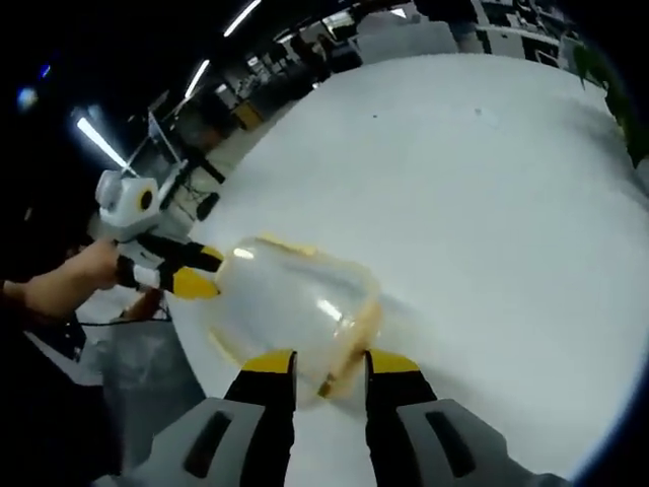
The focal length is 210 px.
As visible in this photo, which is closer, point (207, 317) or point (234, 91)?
point (207, 317)

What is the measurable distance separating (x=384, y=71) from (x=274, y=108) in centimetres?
453.7

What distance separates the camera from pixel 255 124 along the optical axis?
406.9 centimetres

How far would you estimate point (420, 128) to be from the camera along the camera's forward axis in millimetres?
290

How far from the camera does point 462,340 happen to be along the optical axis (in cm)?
13.7

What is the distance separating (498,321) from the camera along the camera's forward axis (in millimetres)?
127

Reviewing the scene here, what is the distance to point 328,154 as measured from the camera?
378mm

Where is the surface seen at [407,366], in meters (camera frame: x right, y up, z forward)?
(0.035, -0.052, 0.081)

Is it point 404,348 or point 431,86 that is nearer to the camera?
point 404,348

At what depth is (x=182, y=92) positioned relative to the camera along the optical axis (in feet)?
10.232

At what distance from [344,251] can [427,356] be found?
0.145 m

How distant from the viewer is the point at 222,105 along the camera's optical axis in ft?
11.967

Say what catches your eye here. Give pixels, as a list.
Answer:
- yellowish latch (350, 350)
- container (289, 299)

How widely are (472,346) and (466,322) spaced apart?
2.2 centimetres

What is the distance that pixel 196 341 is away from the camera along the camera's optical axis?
30.6cm

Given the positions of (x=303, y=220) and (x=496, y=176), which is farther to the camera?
(x=303, y=220)

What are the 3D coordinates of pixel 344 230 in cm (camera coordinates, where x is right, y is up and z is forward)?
(2.0, 2.4, 26.0)

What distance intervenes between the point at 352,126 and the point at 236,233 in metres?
0.326
